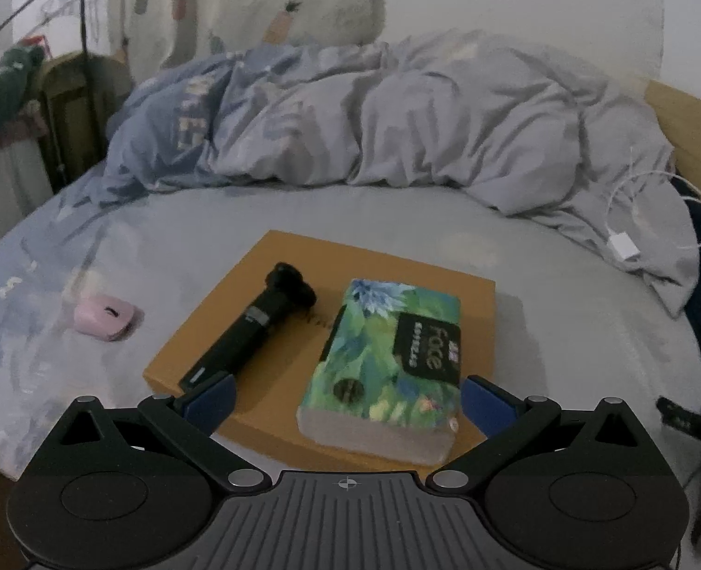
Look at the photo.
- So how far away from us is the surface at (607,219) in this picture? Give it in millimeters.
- 530 millimetres.
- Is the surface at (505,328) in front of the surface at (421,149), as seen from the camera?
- Yep.
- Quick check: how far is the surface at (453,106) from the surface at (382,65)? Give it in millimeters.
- 365 millimetres.
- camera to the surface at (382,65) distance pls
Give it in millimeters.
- 837 millimetres.
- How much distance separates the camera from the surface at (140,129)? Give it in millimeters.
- 615 millimetres.
